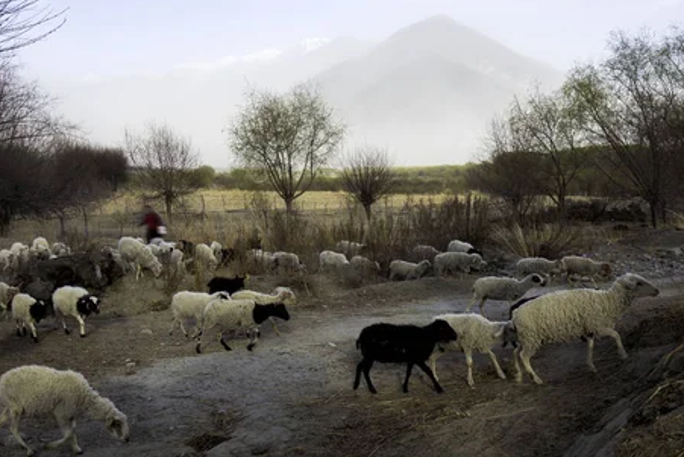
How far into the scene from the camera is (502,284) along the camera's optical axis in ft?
34.4

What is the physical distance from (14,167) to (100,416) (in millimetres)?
22324

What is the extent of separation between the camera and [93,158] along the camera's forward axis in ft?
167

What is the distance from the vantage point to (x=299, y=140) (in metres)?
33.2

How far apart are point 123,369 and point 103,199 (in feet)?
126

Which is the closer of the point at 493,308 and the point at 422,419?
the point at 422,419

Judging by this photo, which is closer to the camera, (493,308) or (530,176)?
(493,308)

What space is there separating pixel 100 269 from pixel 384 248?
286 inches

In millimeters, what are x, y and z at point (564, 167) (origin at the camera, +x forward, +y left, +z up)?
(31159, -10917, 2979)

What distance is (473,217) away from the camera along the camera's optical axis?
18453mm

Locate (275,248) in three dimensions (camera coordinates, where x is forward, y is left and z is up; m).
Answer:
(18.41, 1.94, -0.57)

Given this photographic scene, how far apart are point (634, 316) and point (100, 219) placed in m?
31.2

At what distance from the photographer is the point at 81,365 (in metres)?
9.14

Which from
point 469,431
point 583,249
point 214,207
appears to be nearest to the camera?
point 469,431

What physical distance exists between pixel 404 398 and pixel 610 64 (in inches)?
906

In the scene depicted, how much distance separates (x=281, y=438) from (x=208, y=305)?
390 cm

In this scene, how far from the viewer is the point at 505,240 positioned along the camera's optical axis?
16.4 meters

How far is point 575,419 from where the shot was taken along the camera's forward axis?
523 centimetres

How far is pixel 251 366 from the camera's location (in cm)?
843

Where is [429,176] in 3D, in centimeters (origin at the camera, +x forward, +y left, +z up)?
(7485, -1036, 609)

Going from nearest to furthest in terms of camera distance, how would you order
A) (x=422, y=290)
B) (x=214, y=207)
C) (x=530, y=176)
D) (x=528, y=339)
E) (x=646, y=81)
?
(x=528, y=339) < (x=422, y=290) < (x=646, y=81) < (x=530, y=176) < (x=214, y=207)

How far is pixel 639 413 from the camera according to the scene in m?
4.16

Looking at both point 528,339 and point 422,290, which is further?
point 422,290
